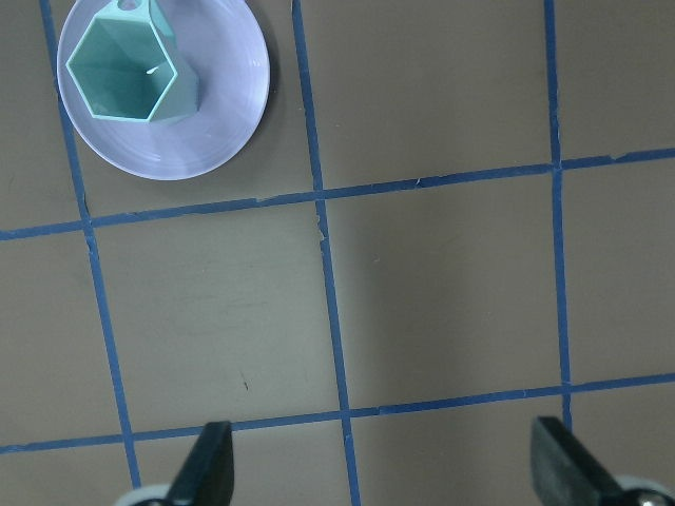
Input: Checking alignment with the plate at pixel (218, 34): does the arm go left or right?
Output: left
Input: If the end effector travels 22 centimetres straight along where it's pointed, does it stop short of the plate at pixel (218, 34)? Reply YES or NO.
Output: YES
Input: Do the fingers need to come up or go down in the wrist cam's view to aim at the plate at pixel (218, 34)?
Output: up
